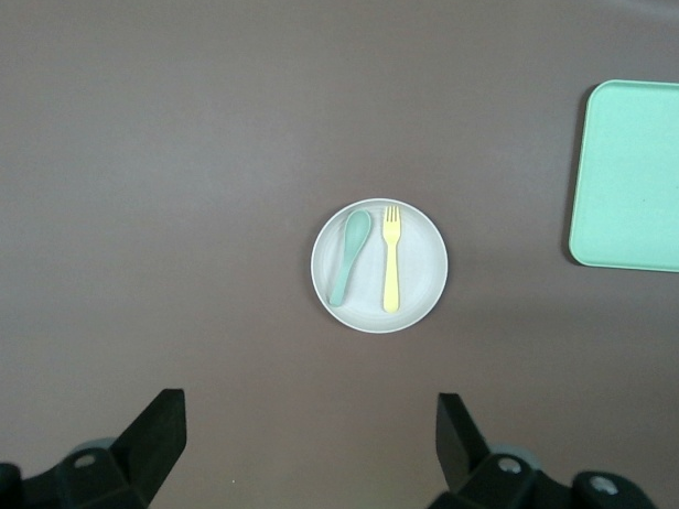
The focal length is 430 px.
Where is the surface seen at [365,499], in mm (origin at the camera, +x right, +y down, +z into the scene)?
(42, 400, 691)

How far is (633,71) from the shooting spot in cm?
60.7

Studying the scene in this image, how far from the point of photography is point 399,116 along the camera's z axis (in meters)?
0.625

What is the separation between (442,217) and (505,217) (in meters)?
0.093

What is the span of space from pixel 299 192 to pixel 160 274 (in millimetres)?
252

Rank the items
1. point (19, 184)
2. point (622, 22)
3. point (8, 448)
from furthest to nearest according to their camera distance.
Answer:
point (8, 448) > point (19, 184) > point (622, 22)

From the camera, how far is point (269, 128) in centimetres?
63.2

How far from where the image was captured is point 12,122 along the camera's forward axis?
0.641 metres

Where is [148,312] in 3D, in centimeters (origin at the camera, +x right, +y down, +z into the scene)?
(-30.1, 9.1, 66.8)

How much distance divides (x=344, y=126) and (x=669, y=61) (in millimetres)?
470

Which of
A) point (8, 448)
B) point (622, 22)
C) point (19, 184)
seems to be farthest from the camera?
point (8, 448)

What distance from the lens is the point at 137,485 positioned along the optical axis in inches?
4.59

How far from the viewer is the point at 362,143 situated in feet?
2.071

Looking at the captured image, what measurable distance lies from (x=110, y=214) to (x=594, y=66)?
748mm

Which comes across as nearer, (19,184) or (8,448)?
(19,184)

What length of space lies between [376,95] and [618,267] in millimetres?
442

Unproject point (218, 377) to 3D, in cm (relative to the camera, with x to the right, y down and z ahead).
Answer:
(-19.2, 19.6, 67.7)

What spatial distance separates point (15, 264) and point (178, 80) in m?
0.386

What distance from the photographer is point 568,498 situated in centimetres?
9.9

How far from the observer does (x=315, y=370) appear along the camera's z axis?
671 millimetres

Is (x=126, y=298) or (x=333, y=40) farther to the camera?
(x=126, y=298)

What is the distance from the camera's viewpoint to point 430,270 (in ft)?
2.120

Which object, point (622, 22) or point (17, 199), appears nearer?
point (622, 22)
